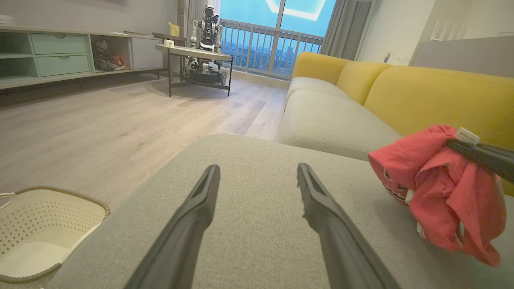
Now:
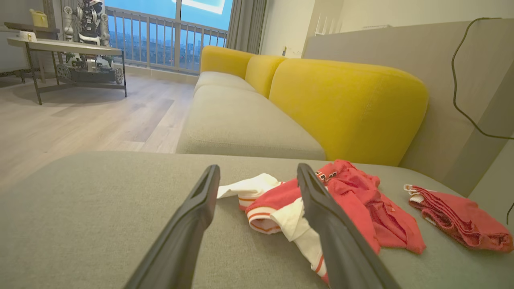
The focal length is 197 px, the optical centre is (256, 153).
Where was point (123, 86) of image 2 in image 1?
[227, 87]
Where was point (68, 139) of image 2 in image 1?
[189, 124]
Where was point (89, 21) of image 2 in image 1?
[209, 31]
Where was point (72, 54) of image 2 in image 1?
[193, 59]
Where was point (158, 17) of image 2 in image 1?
[261, 27]
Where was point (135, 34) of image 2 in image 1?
[240, 42]
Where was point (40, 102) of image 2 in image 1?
[170, 95]
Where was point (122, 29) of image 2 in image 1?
[230, 38]
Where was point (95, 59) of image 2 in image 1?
[208, 63]
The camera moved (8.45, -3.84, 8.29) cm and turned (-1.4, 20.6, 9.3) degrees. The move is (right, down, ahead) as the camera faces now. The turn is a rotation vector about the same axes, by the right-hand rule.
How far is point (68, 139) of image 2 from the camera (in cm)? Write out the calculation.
Match in image 1: (189, 124)
Lens distortion: too large to triangulate
Depth by eye ≈ 111.1 cm
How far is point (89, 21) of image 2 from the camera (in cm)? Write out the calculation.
Match in image 1: (209, 31)
Lens distortion: too large to triangulate
Depth by eye ≈ 203.8 cm
